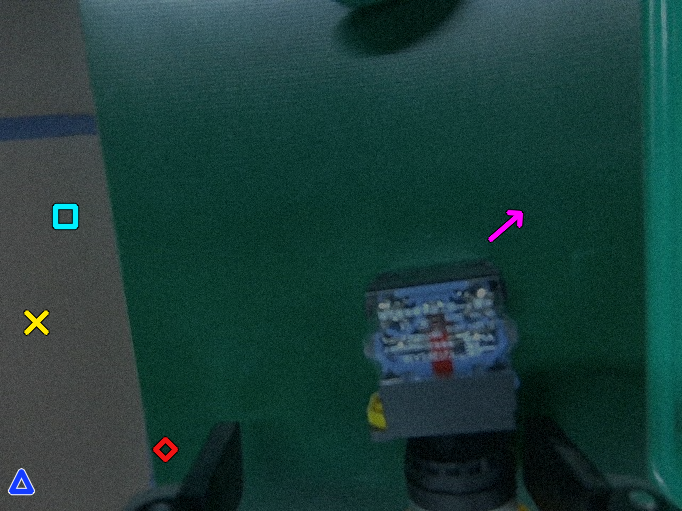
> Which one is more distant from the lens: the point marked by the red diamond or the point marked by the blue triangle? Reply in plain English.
Of the two, the point marked by the red diamond and the point marked by the blue triangle, the farther is the point marked by the blue triangle.
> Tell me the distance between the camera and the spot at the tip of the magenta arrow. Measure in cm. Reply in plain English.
Along the camera's viewing axis, the spot at the tip of the magenta arrow is 13.8cm out.
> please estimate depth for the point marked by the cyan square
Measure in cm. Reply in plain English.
The range from the camera to the point marked by the cyan square is 21.9cm.
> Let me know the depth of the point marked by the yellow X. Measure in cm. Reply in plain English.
Along the camera's viewing axis, the point marked by the yellow X is 22.8cm out.
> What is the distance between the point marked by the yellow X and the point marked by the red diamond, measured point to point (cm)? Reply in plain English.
As the crow flies, the point marked by the yellow X to the point marked by the red diamond is 11.4cm.
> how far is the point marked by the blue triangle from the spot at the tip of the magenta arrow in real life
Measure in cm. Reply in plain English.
Measured in 3D, the distance from the spot at the tip of the magenta arrow to the point marked by the blue triangle is 26.6cm.
